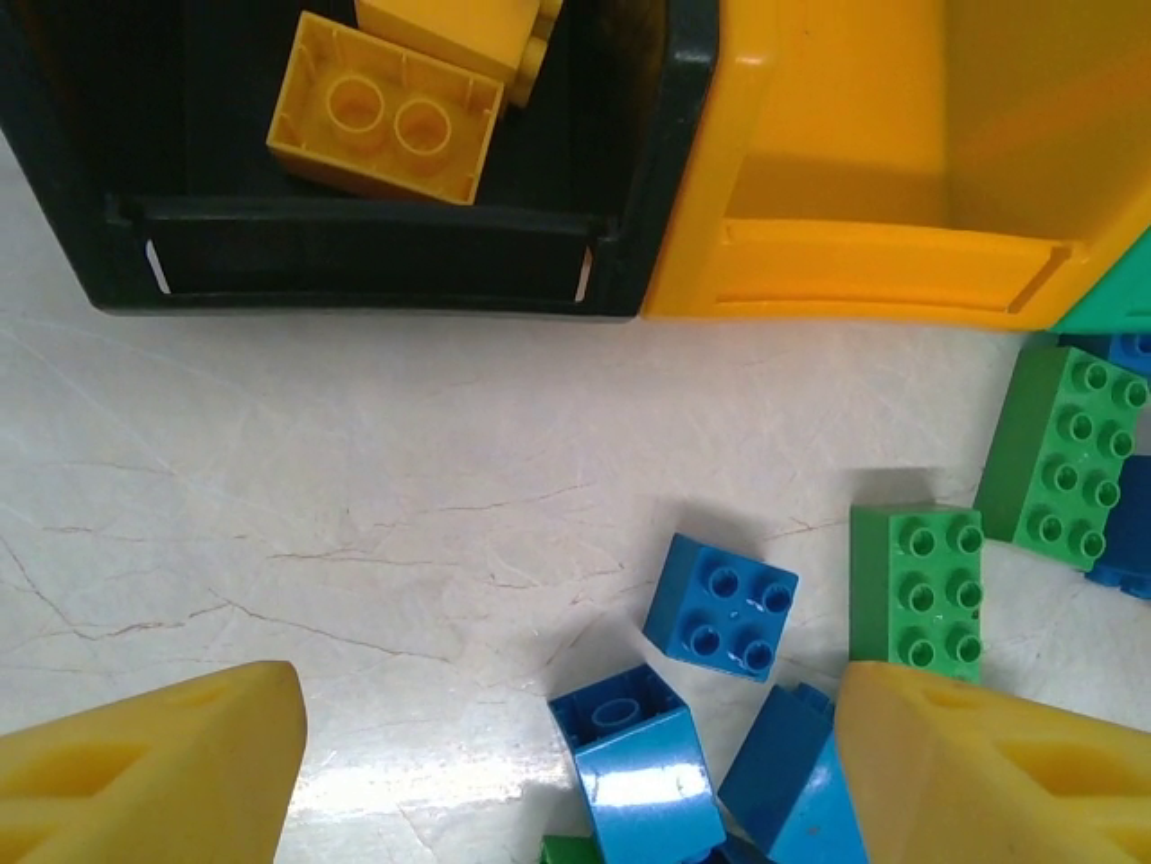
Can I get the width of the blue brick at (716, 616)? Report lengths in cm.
3.5cm
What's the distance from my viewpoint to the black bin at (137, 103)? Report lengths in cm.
14.7cm
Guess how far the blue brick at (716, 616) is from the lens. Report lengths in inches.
7.5in
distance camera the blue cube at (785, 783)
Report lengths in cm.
19.0cm
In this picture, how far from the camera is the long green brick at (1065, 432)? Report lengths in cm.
21.1cm
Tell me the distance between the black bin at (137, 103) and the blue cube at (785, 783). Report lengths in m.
0.226m
